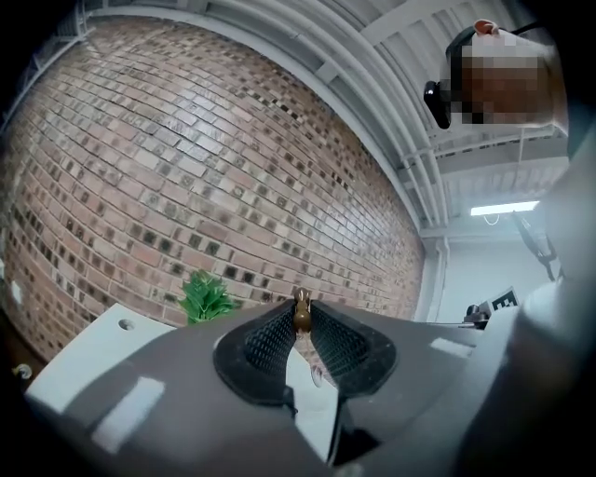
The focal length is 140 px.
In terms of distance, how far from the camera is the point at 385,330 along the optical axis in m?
0.053

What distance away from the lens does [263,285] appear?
1.901ft

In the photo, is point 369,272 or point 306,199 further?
point 369,272

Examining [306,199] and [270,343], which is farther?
[306,199]

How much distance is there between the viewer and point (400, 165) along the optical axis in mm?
1519

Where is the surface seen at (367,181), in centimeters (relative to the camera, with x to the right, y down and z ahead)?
(56.5, -47.0, 107.5)

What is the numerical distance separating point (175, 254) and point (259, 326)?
1.763 feet

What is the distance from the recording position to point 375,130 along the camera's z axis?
3.888 ft

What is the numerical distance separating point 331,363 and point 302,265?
0.629 meters

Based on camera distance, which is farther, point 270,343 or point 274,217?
point 274,217

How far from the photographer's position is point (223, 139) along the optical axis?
484 millimetres

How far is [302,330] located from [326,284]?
2.415 ft

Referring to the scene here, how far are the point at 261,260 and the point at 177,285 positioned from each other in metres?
0.340

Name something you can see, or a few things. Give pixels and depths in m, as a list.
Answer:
- spoon (303, 318): 0.096 m

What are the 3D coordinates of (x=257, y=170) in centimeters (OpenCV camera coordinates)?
(-18.9, -29.5, 57.2)

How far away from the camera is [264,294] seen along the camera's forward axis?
22.94 inches

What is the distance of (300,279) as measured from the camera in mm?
687

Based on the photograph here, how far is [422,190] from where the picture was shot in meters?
1.468
